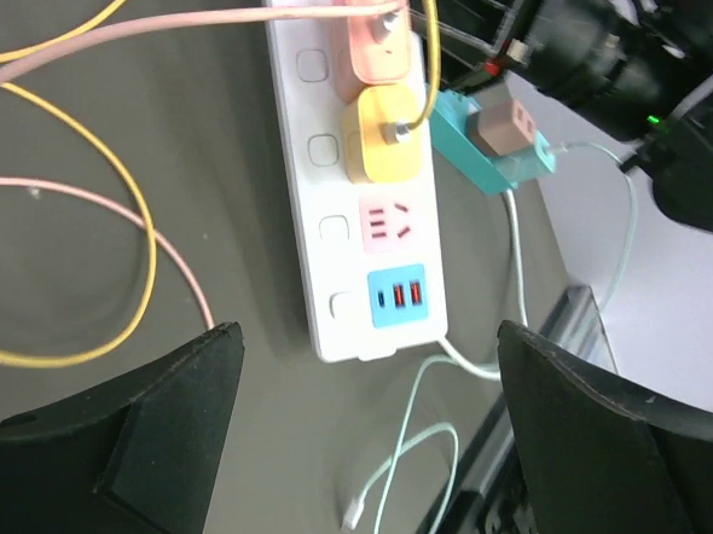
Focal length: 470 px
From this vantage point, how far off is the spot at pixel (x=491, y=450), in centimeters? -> I'd say 43.1 cm.
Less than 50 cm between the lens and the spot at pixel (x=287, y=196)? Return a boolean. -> true
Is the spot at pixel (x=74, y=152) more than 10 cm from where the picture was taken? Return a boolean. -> true
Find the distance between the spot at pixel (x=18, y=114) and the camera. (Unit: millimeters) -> Around 199 mm.
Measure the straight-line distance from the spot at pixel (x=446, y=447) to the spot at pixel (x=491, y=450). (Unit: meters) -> It's about 0.074 m.
